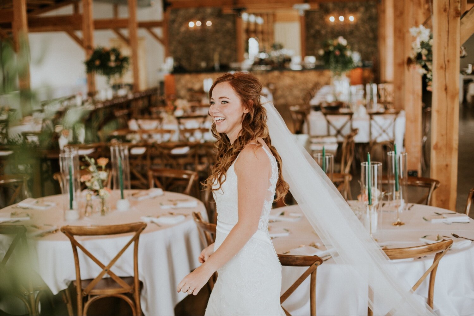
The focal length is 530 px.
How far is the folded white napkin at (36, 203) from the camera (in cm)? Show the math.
Opposite edges: (18, 202), (55, 206)
Real size ≈ 25.2 cm
Apparent size = √((55 − 18)² + (206 − 202)²) = 37 px
Distance from the camera = focal length × real size ÷ apparent size = 530 × 25.2 ÷ 37 = 361.0 cm
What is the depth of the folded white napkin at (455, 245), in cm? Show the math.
Opposite edges: (419, 239), (470, 244)
Real size ≈ 26.6 cm
Apparent size = √((470 − 419)² + (244 − 239)²) = 51 px
Distance from the camera = focal length × real size ÷ apparent size = 530 × 26.6 ÷ 51 = 276.4 cm
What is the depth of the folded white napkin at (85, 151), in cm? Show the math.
Opposite edges: (78, 151), (95, 150)
Real size ≈ 21.0 cm
Apparent size = √((95 − 78)² + (151 − 150)²) = 17 px
Distance from the camera = focal length × real size ÷ apparent size = 530 × 21.0 ÷ 17 = 654.7 cm
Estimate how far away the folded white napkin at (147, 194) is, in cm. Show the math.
Opposite edges: (132, 197), (162, 190)
Real size ≈ 23.4 cm
Apparent size = √((162 − 132)² + (197 − 190)²) = 31 px
Distance from the camera = focal length × real size ÷ apparent size = 530 × 23.4 ÷ 31 = 400.1 cm
